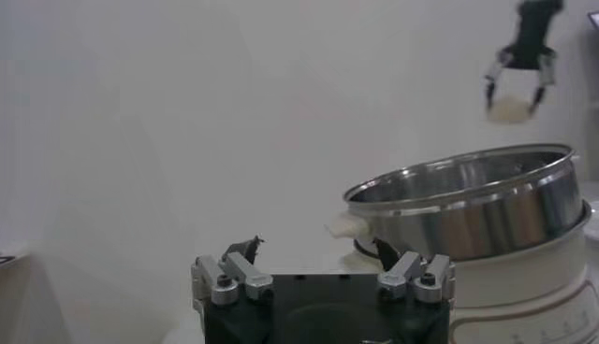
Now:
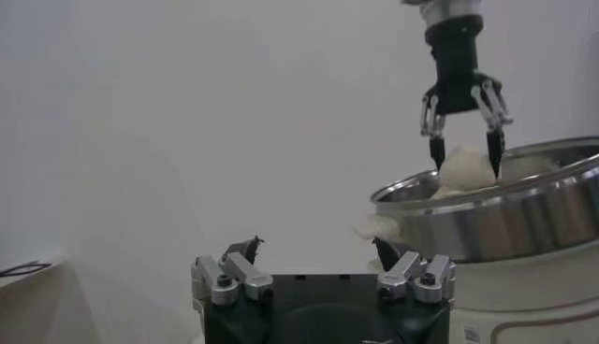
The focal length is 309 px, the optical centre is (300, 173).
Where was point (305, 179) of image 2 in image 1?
[283, 173]
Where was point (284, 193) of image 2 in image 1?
[262, 187]
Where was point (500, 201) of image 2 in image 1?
[464, 205]
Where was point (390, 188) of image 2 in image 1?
[363, 186]
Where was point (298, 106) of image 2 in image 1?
[277, 100]
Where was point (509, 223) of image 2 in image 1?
[471, 226]
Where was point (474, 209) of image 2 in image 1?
[440, 212]
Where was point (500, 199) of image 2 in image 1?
[464, 203]
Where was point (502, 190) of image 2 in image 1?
[466, 195]
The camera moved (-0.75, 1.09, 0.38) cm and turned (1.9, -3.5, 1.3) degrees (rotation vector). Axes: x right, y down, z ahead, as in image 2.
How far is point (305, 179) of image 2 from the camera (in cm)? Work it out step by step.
In image 1: (283, 173)
Lens distortion: small
Corrected for the turn = (283, 173) rotated by (-1.9, 3.5, -1.3) degrees = (302, 183)
Parallax in y = 183 - 179 = 4 px, too small to triangulate
Estimated depth: about 71.2 cm
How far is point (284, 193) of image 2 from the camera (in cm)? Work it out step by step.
In image 1: (262, 187)
Lens distortion: small
Corrected for the turn = (262, 187) rotated by (-1.9, 3.5, -1.3) degrees = (281, 198)
Parallax in y = 198 - 193 = 5 px, too small to triangulate
Estimated depth: about 70.4 cm
